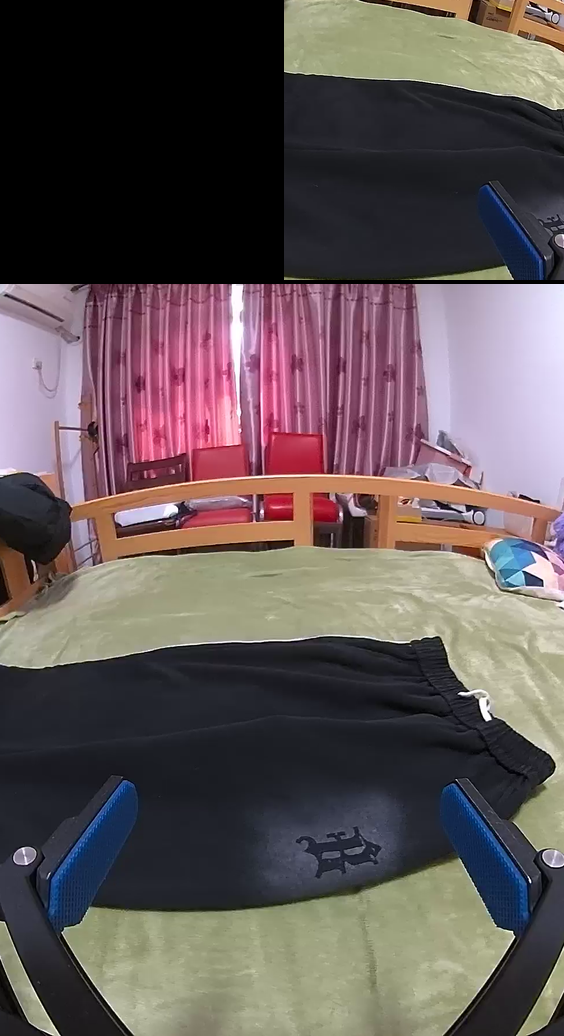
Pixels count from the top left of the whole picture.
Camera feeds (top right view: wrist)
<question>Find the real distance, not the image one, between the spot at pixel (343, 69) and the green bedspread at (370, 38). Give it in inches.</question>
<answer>8.9 in</answer>
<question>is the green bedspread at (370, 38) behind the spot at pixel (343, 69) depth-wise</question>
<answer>yes</answer>
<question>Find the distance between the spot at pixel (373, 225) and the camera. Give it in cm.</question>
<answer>33.8 cm</answer>
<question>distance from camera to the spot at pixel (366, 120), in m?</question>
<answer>0.492 m</answer>
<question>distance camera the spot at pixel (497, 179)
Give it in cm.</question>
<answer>43.8 cm</answer>
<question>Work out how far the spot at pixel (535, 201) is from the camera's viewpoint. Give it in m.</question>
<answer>0.443 m</answer>
